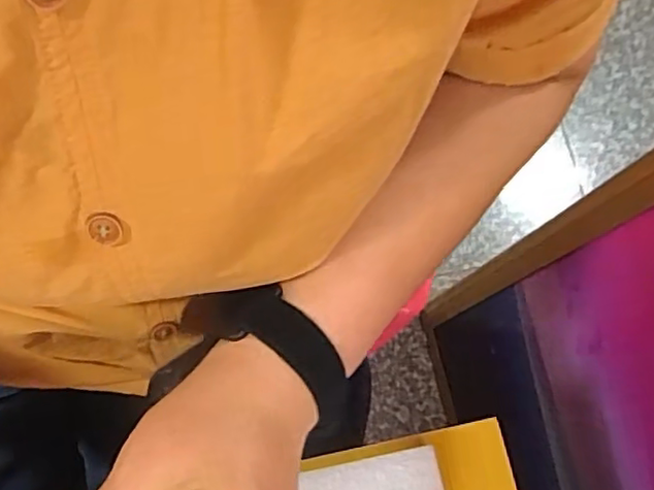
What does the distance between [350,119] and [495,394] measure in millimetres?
565

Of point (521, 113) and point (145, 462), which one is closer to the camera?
point (145, 462)

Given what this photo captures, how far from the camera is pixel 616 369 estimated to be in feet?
1.76

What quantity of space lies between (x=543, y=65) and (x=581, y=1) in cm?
4.1

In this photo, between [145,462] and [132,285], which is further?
[132,285]

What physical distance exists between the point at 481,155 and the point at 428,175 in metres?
0.03

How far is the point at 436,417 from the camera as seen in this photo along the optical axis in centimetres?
84.1

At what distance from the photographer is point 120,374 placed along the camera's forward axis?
13.35 inches

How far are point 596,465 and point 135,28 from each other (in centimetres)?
53.2

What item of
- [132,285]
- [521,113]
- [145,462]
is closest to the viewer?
[145,462]

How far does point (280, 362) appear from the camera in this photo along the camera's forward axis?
0.26m

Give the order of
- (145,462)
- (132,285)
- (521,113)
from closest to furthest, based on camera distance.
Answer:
1. (145,462)
2. (132,285)
3. (521,113)

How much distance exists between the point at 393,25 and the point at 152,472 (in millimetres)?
165

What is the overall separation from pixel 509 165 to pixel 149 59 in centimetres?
20.1

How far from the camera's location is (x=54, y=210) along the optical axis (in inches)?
8.68

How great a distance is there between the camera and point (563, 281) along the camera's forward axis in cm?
58.6

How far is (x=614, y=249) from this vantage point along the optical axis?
0.54 m

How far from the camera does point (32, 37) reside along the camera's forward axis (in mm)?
192

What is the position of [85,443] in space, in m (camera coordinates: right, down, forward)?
(-0.177, 0.144, 0.426)

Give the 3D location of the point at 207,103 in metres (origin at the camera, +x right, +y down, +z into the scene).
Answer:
(-0.038, -0.041, 0.200)

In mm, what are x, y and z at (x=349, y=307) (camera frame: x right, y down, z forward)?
(7, 30, 288)

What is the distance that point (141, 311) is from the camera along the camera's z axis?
29.6 centimetres
